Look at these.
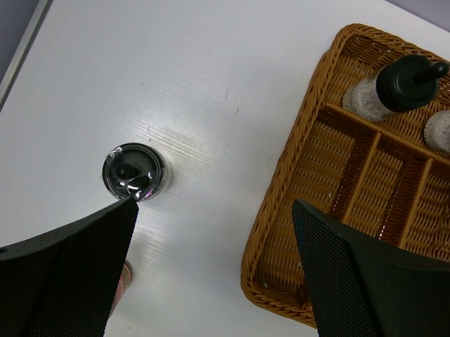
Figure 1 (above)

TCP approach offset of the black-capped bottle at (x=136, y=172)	0.089 meters.
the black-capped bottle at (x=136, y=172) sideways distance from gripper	0.082 meters left.
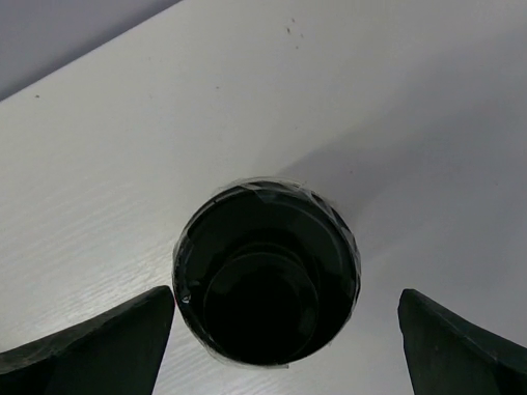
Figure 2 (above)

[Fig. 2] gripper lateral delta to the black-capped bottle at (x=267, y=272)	0.003 meters left.
